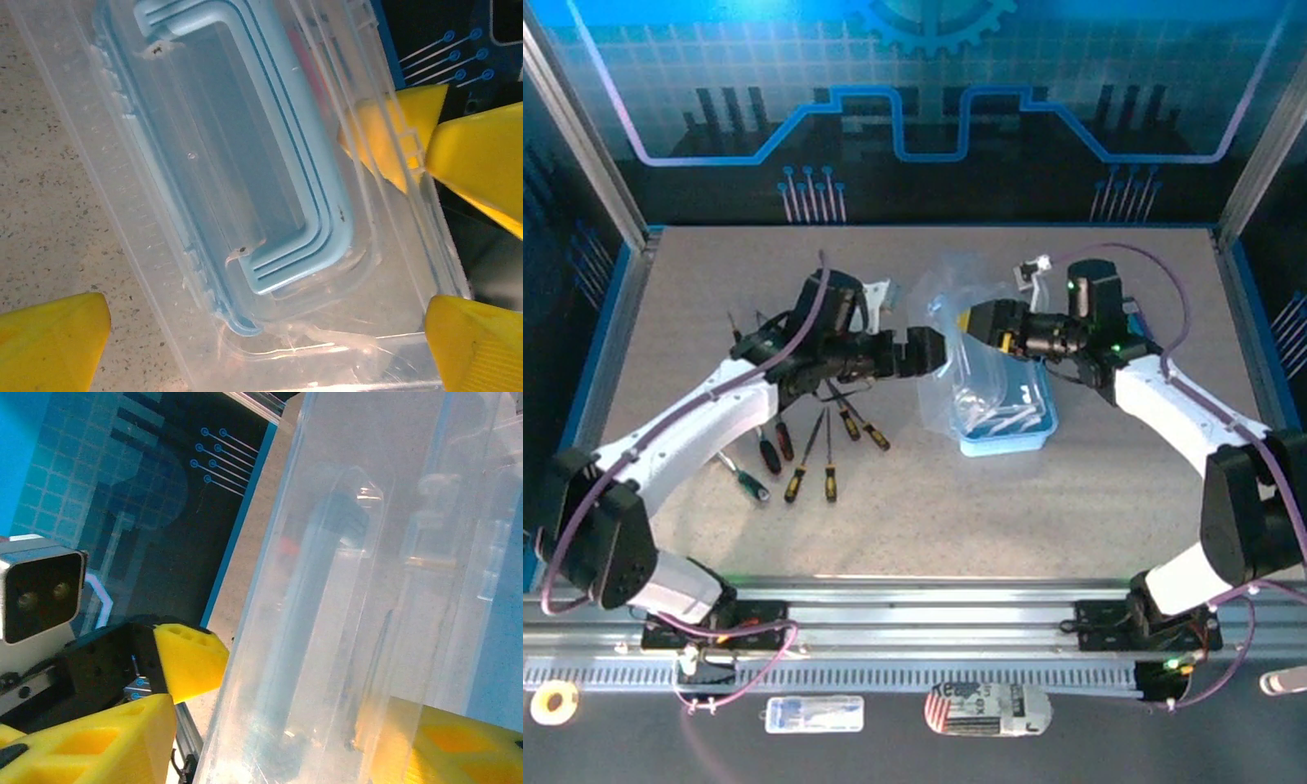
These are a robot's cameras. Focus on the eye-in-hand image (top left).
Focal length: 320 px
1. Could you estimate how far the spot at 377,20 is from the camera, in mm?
The camera is 637mm from the spot at 377,20.
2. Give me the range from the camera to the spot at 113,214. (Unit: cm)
25.9cm, roughly.
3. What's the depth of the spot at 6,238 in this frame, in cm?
Depth: 21.5cm.
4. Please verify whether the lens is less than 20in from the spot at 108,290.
Yes.
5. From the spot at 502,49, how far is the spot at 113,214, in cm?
roughly 64.2cm
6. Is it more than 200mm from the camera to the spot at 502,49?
Yes.
